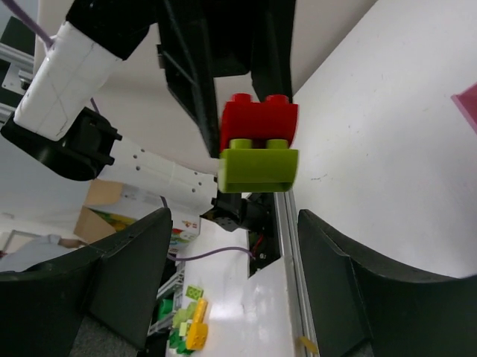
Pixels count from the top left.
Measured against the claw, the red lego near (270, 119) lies right.
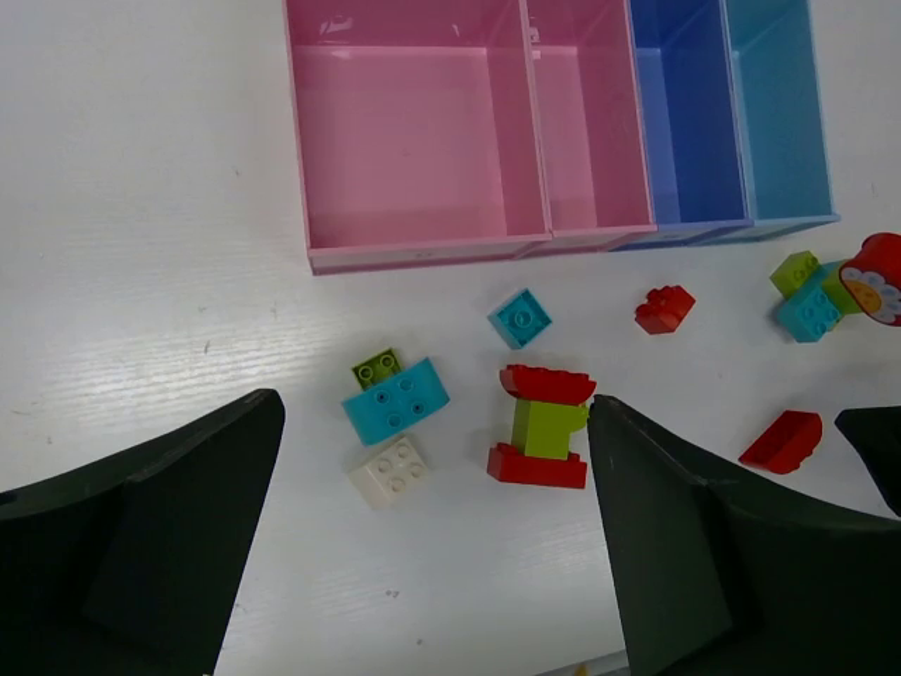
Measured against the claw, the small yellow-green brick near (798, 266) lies right.
